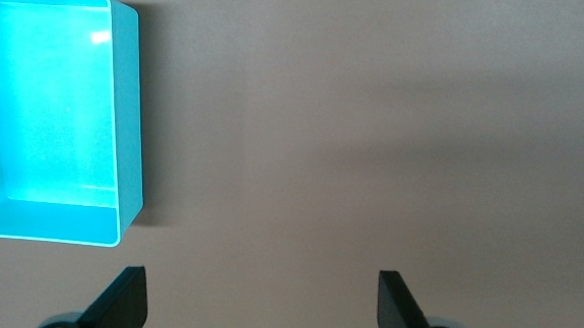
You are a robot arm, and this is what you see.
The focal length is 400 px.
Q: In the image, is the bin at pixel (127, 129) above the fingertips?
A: yes
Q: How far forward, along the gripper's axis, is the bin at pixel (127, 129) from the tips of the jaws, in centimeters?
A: 36.3 centimeters
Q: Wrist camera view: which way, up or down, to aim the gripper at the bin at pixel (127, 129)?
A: up
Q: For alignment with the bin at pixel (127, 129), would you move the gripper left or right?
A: left
